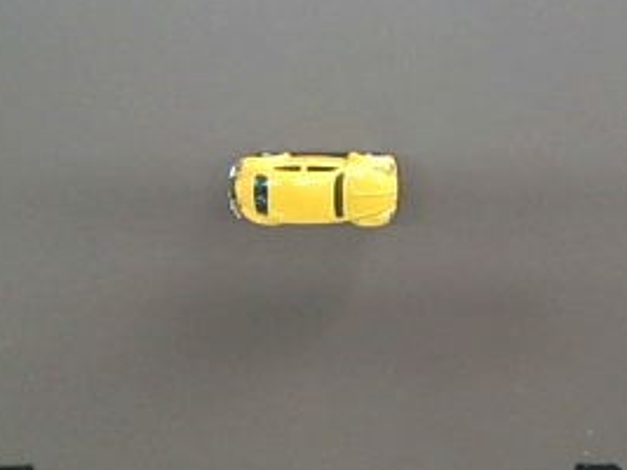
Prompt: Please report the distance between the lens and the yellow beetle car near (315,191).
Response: Its depth is about 57.6 centimeters.

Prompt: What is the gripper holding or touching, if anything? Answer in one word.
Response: Nothing

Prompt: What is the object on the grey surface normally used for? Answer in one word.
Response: Play

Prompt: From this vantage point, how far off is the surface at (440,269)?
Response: About 62.4 centimeters from the camera.

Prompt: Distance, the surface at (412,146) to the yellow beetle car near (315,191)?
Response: Looks like 7.6 centimeters.

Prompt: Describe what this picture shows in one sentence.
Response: A small yellow toy car sits on a plain grey surface, seen from above.

